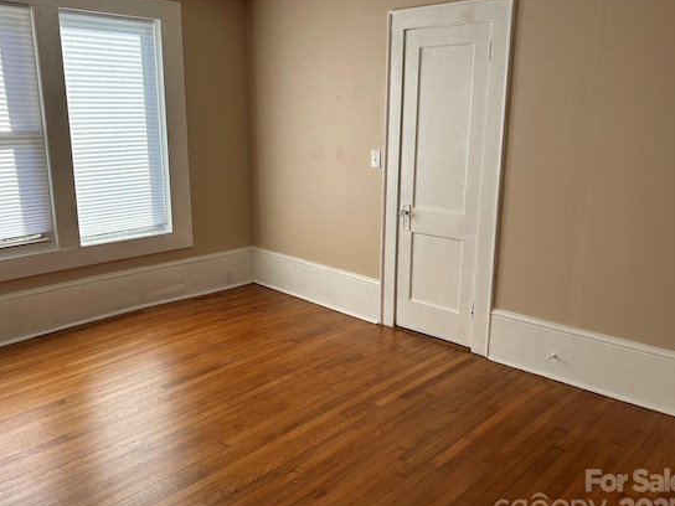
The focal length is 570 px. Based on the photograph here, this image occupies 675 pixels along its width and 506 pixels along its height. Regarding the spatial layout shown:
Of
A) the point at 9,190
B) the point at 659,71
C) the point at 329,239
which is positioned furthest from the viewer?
the point at 329,239

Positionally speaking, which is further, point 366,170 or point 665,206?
point 366,170

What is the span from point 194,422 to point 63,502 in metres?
0.74

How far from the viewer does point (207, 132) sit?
15.6 ft

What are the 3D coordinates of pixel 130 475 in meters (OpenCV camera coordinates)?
(-0.91, 0.98, 2.48)

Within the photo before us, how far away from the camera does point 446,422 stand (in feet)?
9.72

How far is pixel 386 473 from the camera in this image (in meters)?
2.54

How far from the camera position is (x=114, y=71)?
4097 millimetres

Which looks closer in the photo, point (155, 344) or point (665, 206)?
point (665, 206)

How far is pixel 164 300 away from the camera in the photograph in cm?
472

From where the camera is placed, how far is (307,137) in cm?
461

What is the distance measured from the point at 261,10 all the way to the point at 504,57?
2.31 metres

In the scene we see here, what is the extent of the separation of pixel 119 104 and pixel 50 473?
271 centimetres

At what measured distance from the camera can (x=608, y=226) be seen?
10.2 ft

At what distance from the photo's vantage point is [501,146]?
11.2ft

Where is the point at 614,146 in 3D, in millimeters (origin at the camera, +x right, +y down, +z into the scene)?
(1453, -558, 3027)

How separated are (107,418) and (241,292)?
2.23 m

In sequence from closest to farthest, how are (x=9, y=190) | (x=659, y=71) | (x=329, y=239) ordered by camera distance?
(x=659, y=71), (x=9, y=190), (x=329, y=239)

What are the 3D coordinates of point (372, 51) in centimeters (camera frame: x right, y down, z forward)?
(25, -142, 400)

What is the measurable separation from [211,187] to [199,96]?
774 mm

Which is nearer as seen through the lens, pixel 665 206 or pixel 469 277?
pixel 665 206

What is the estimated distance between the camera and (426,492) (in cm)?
241

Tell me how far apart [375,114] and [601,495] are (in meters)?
2.73
